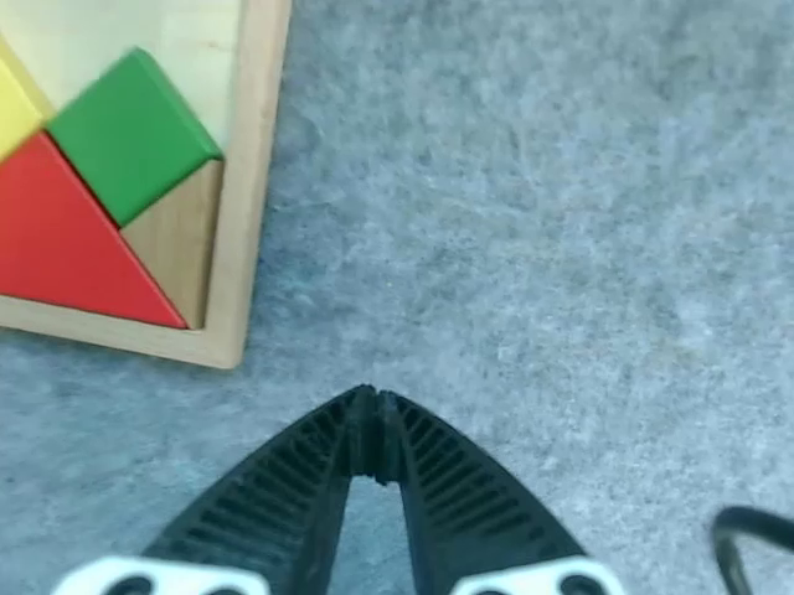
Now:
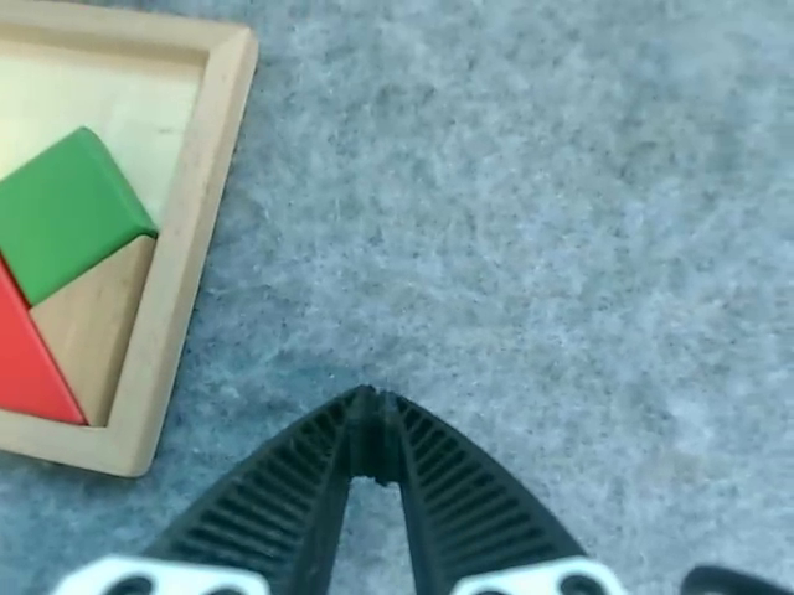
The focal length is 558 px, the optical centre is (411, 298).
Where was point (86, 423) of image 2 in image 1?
[186, 327]
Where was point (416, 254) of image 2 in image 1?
[462, 173]
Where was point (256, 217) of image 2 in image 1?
[310, 135]
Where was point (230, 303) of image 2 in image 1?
[293, 218]
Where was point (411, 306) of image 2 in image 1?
[457, 221]
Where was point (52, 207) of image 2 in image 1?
[123, 134]
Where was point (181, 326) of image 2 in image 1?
[255, 242]
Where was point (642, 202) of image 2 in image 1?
[676, 119]
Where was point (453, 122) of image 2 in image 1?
[498, 35]
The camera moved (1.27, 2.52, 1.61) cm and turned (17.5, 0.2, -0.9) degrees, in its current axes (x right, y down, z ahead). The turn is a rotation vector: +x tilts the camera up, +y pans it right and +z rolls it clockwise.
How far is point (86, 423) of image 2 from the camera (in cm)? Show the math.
In image 1: (186, 327)
Lens distortion: small
Corrected for the turn = (186, 327) rotated by (-17.5, -0.2, 0.9) degrees = (167, 503)
Disparity in x = 167 - 86 = 81 px
Pixels from centre = 167 - 411 = -244 px
Depth = (focal length * move right - pixels from centre * move ahead) / disparity = (558 * 1.27 - (-244) * 1.61) / 81 = (708.66 - (-392.84)) / 81 = 1101.5 / 81 = 13.6 cm
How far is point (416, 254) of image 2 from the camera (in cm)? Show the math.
In image 1: (462, 173)
Lens distortion: small
Corrected for the turn = (462, 173) rotated by (-17.5, -0.2, 0.9) degrees = (460, 346)
Disparity in y = 346 - 254 = 92 px
Pixels from centre = 346 - 298 = 48 px
Depth = (focal length * move down - pixels from centre * move ahead) / disparity = (558 * 2.52 - 48 * 1.61) / 92 = (1406.16 - 77.28) / 92 = 1328.88 / 92 = 14.4 cm
